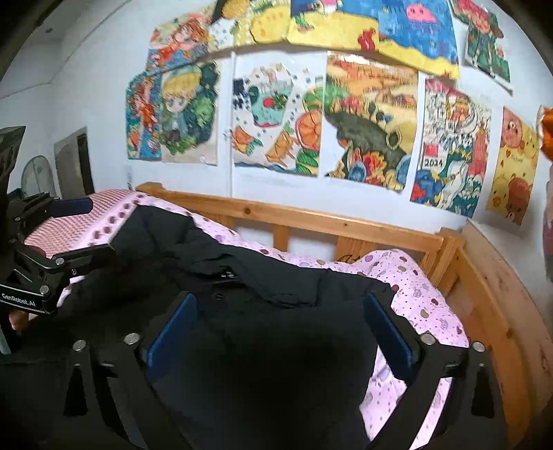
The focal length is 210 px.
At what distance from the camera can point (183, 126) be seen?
0.62 meters

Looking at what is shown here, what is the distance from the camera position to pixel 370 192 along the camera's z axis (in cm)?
55.2

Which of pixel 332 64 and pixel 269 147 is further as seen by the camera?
pixel 269 147

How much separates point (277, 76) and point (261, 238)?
1.602 feet

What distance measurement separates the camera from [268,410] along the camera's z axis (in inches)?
6.01

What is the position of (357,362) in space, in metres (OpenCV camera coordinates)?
(0.089, 0.150, 0.186)

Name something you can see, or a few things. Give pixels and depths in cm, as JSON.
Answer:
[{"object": "wooden bed rail", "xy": [311, 217], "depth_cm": 56.4}]

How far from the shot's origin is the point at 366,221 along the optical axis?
53.0 cm

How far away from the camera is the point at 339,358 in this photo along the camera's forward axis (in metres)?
0.20

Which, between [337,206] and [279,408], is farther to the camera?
[337,206]

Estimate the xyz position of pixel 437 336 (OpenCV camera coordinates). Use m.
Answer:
(0.239, 0.161, 0.215)

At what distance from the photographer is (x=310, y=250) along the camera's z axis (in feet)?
2.13

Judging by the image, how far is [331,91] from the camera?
0.47 m

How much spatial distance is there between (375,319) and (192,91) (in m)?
0.75

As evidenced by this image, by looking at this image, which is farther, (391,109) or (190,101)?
(190,101)

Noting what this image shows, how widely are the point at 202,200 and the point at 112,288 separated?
1.460 ft

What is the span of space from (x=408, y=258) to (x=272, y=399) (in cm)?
38.8

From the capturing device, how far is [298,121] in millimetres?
528
